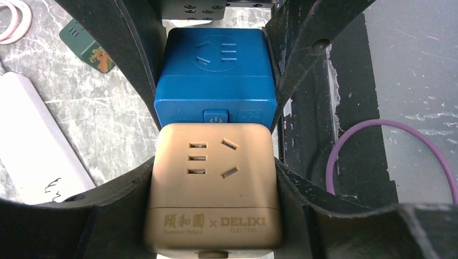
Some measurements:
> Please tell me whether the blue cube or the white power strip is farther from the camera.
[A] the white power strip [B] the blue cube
A
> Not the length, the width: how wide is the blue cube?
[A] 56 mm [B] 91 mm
A
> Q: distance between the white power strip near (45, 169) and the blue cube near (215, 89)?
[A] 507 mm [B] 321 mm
B
